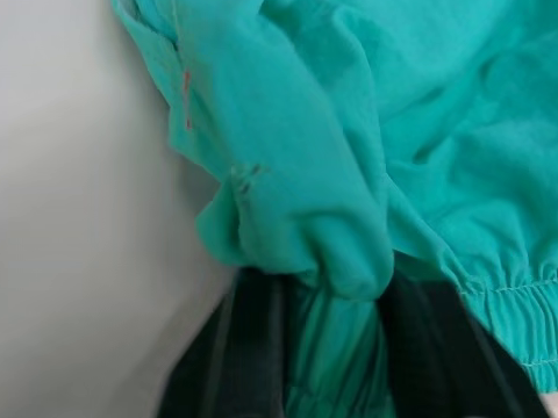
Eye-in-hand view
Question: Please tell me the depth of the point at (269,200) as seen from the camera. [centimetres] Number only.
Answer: 7

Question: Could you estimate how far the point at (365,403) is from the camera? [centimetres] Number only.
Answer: 8

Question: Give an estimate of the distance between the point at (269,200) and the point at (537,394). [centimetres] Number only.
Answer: 5

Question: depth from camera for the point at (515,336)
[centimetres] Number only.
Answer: 10

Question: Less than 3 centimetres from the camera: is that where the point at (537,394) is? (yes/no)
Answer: No

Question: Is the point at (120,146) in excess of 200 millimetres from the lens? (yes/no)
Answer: No

